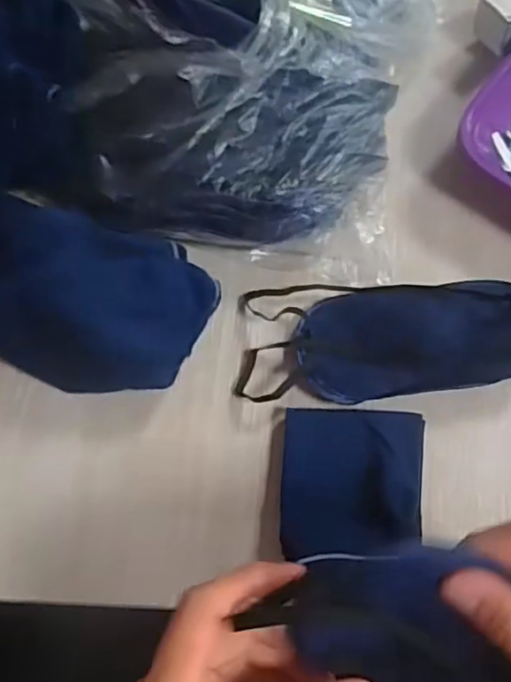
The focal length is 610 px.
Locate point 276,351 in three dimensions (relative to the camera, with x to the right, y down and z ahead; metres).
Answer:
(0.016, 0.009, 0.428)

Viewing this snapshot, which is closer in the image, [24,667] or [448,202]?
[448,202]

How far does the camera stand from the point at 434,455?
383 mm

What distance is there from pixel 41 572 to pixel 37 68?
1.046 feet

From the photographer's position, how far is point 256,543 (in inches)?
14.97

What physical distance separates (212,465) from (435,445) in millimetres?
147

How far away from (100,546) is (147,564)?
3.2 centimetres

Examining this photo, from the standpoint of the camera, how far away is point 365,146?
1.386 feet

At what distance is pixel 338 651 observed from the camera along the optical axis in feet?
0.746

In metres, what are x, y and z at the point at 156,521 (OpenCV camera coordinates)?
(-0.061, 0.117, 0.396)

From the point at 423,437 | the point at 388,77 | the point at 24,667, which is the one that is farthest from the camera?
the point at 24,667

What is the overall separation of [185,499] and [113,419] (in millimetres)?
76

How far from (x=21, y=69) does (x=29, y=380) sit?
19.8cm

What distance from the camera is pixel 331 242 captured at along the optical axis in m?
0.455

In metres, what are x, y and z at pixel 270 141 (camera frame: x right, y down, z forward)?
(0.013, -0.126, 0.417)

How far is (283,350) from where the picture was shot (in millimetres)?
428

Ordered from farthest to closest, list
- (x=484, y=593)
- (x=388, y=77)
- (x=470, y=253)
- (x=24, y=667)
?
1. (x=24, y=667)
2. (x=388, y=77)
3. (x=470, y=253)
4. (x=484, y=593)

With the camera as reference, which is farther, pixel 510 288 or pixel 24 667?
pixel 24 667

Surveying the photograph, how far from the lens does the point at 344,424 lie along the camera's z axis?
0.373 meters

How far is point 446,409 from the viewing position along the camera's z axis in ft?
1.290

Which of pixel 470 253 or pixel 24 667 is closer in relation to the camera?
pixel 470 253

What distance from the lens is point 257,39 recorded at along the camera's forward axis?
15.79 inches

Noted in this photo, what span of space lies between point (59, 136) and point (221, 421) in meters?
0.220
